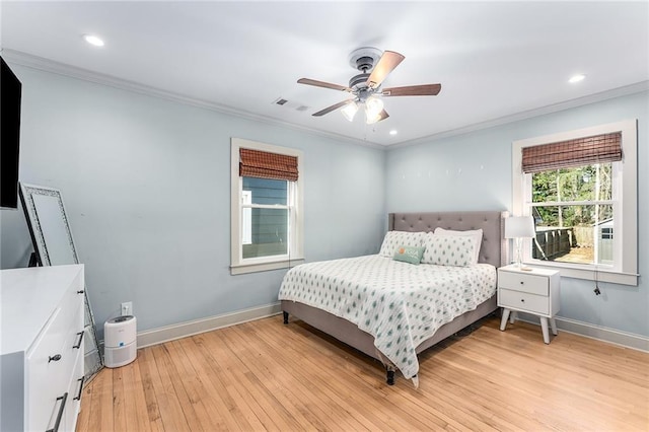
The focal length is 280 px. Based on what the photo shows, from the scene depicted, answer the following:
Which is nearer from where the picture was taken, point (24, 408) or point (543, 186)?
point (24, 408)

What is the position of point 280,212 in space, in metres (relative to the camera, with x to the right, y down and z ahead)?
(-0.63, -0.05, 3.99)

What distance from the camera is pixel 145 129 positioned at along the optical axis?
2.84 meters

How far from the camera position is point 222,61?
2354mm

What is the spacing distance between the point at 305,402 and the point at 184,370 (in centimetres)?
114

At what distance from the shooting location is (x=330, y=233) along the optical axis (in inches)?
173

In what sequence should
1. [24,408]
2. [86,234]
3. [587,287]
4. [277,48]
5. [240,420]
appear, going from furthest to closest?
[587,287] > [86,234] > [277,48] > [240,420] > [24,408]

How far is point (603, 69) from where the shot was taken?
246 cm

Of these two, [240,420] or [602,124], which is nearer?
[240,420]

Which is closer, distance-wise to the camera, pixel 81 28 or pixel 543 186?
pixel 81 28

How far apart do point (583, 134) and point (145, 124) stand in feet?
15.3

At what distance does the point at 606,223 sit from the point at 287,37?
3712 millimetres

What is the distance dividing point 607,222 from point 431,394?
274 centimetres

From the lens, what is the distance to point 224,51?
221cm

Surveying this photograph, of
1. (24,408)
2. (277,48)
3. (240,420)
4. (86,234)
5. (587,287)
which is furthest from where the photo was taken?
(587,287)

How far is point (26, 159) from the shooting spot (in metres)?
2.31

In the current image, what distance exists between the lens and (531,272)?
3.01 m

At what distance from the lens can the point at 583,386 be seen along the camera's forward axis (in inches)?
84.1

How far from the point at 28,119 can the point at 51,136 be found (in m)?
0.18

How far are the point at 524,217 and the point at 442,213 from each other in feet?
3.77

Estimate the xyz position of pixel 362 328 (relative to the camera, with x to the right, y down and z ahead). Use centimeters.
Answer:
(32, 94, 234)

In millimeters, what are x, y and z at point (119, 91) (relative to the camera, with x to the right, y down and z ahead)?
(-1993, -1206, 2705)

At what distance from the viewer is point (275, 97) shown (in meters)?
3.06
